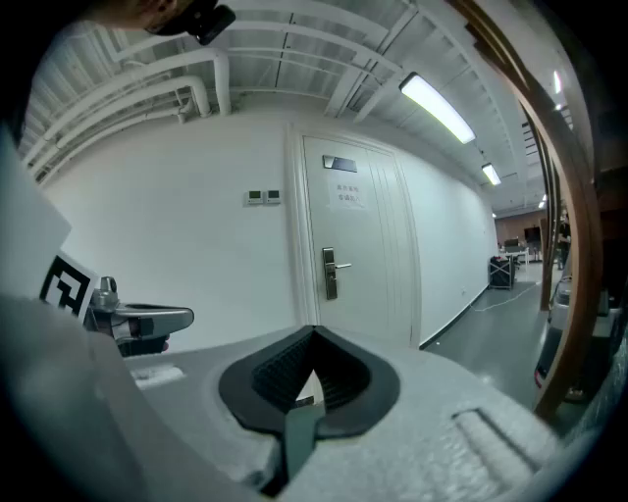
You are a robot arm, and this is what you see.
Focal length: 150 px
Operator: Tell me how far into the scene the surface at <265, 176> sits, measured from the camera. (in inches)
Robot: 32.6 in
Operator: Tell me how far into the scene the surface at <327, 263> sits, measured from the camera. (in inches)
Robot: 36.0 in
Operator: Tell me how far into the scene the surface at <416, 343> sits, measured from the camera. (in inches)
Robot: 44.7 in
Operator: Tell me how far into the scene the surface at <427, 272> sits, measured from the camera. (in inches)
Robot: 48.4 in
Operator: Tell me how far into the scene the surface at <258, 259> sits, measured from the camera. (in inches)
Robot: 31.1 in
Operator: Tell me how far into the scene the surface at <278, 169> sits, measured from the camera. (in inches)
Robot: 33.7 in
Operator: In this picture, how far from the camera is the surface at <418, 242>? (in inches)
Robot: 47.5 in
Operator: Calculate the distance from the surface at <327, 263> to the surface at <265, 176>. (in inches)
Robot: 25.9 in
